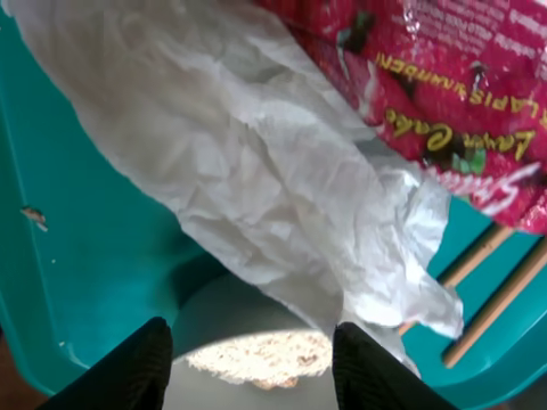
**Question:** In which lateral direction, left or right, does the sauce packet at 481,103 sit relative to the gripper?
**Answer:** right

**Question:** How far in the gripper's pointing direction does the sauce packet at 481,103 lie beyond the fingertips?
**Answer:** approx. 14 mm

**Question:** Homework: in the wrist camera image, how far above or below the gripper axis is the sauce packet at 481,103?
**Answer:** 57 mm up

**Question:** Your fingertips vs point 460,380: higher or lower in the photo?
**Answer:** higher

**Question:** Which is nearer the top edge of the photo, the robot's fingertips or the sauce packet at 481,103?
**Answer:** the sauce packet at 481,103

